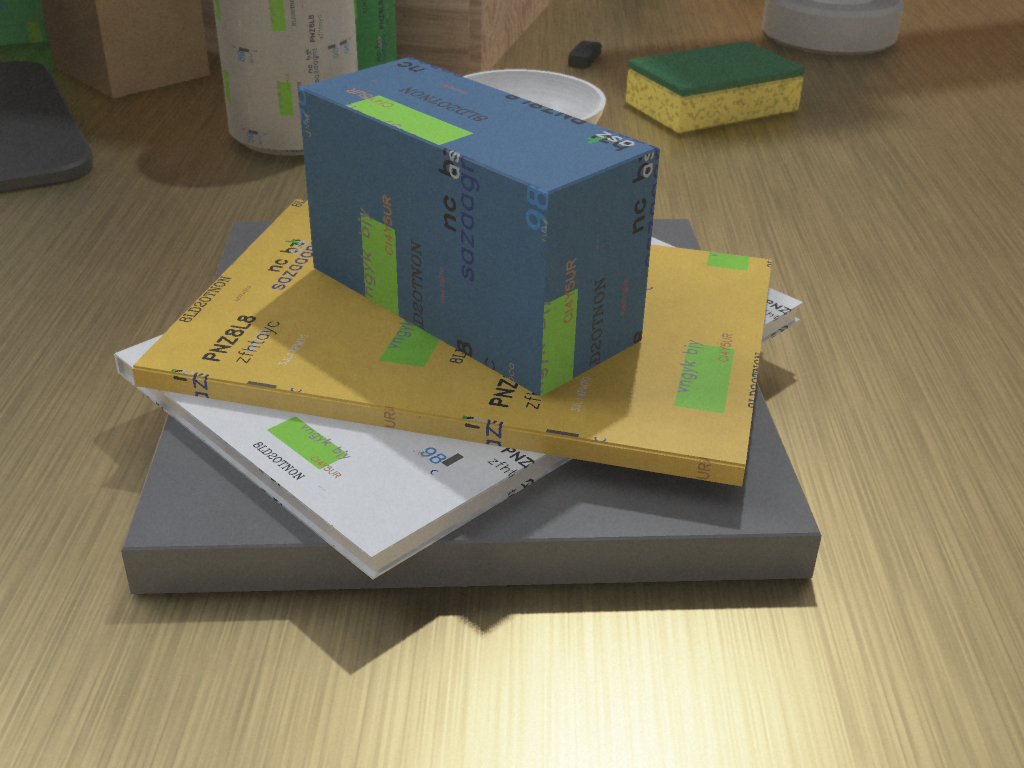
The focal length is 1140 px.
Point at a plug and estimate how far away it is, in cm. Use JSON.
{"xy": [585, 53], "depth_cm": 88.0}
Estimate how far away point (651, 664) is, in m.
0.376
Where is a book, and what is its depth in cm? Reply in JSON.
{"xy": [437, 389], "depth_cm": 43.5}
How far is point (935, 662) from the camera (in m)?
0.379
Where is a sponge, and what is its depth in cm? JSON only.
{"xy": [713, 86], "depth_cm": 76.1}
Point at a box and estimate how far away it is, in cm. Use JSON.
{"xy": [481, 217], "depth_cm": 41.5}
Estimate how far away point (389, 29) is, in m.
0.805
